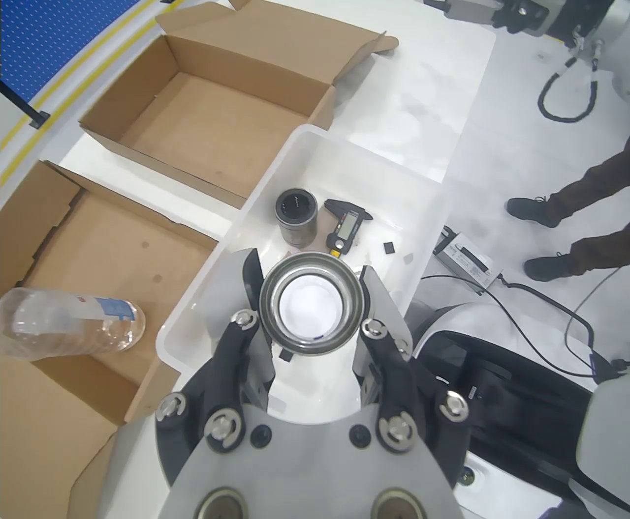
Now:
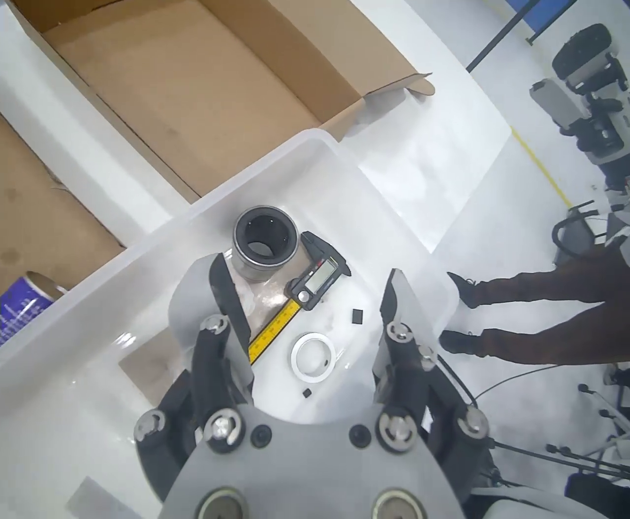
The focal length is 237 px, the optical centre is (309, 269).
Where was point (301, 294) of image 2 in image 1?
[337, 243]
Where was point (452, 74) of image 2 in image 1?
[413, 16]
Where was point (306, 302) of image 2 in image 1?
[342, 248]
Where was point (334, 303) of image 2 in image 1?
[367, 243]
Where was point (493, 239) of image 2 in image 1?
[551, 145]
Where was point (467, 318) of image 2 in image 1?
[549, 239]
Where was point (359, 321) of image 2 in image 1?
[392, 251]
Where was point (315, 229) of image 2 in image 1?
[333, 195]
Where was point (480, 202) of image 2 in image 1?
[522, 113]
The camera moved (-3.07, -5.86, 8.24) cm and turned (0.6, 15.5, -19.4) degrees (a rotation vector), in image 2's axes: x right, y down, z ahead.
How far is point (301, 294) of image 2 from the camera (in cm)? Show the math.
Same point in image 1: (337, 243)
Lens distortion: small
With the camera's turn undone = (337, 243) rotated by (-0.6, -15.5, 19.4) degrees = (280, 245)
Shift in y = 245 - 294 = -49 px
Pixels from centre = 245 - 269 = -24 px
Depth = (focal length * move down - pixels from centre * move ahead) / shift = (237 * (-5.86) - (-24) * 8.24) / (-49) = (-1388.82 - (-197.76)) / (-49) = -1191.06 / (-49) = 24.3 cm
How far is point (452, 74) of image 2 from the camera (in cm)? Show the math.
Same point in image 1: (413, 16)
Lens distortion: too large to triangulate
Estimated depth: about 45.1 cm
